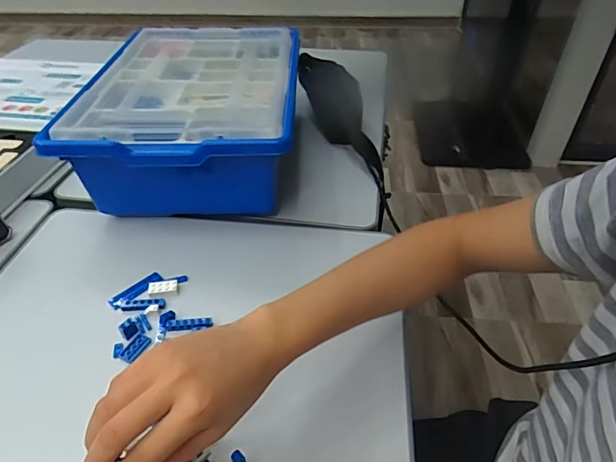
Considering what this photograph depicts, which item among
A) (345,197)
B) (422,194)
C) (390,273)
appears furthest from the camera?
(422,194)

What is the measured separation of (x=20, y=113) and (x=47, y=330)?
1.714 ft

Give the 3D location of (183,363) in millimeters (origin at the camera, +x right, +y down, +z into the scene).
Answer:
(-79, 84, 276)

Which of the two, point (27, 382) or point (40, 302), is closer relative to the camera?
point (27, 382)

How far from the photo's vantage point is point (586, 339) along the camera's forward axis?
0.334 m

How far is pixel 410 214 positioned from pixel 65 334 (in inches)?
55.04

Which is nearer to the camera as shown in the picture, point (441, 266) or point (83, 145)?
point (441, 266)

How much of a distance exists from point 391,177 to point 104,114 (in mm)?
1271

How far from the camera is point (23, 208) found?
2.043 ft

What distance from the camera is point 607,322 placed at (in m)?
0.315

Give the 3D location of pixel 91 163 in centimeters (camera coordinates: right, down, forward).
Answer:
(-25.9, -8.0, 51.9)

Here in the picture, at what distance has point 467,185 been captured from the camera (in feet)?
5.695

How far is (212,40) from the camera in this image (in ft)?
2.421

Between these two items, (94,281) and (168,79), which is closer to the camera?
(94,281)

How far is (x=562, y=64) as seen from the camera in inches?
81.35

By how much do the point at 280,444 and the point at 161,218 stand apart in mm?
344

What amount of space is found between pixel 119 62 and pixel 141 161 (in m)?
0.242

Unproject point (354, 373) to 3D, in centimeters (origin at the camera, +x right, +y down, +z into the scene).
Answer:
(4.7, 14.5, 44.1)

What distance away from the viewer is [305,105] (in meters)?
0.803

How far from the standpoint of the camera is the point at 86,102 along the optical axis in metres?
0.573

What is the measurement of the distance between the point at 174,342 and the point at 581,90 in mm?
2508

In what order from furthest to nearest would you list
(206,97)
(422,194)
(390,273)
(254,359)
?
(422,194) > (206,97) > (390,273) > (254,359)

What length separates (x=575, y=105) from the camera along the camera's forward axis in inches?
87.01
